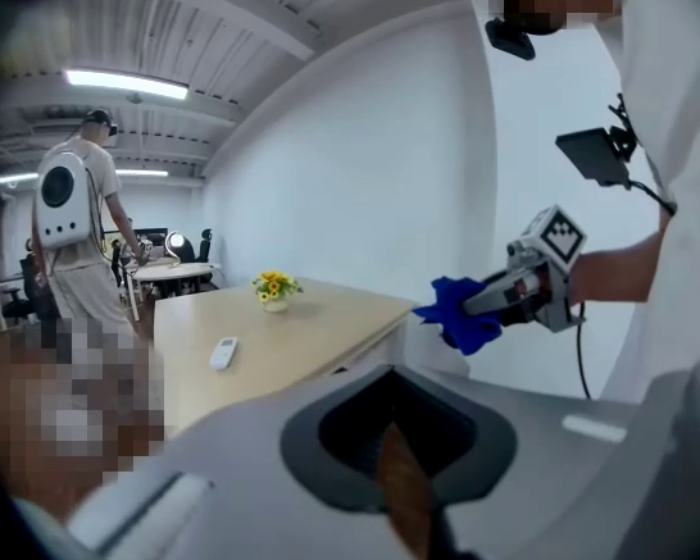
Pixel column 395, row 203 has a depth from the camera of 92.7 cm.
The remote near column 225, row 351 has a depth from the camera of 50.0 cm.
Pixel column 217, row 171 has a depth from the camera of 285.3 cm.
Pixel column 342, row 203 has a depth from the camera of 115.6 cm.
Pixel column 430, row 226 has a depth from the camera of 83.4 cm.
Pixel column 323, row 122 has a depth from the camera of 116.3 cm.
